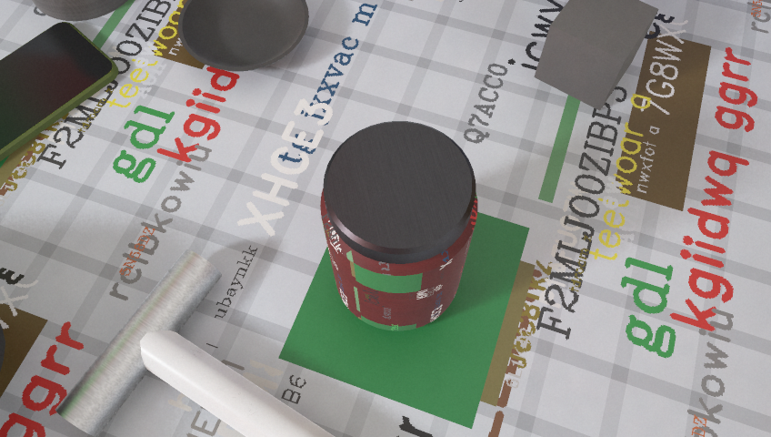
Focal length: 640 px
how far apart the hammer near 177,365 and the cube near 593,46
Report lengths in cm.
31.8

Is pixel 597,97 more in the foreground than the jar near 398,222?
nope

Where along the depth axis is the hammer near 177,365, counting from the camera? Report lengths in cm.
34.7

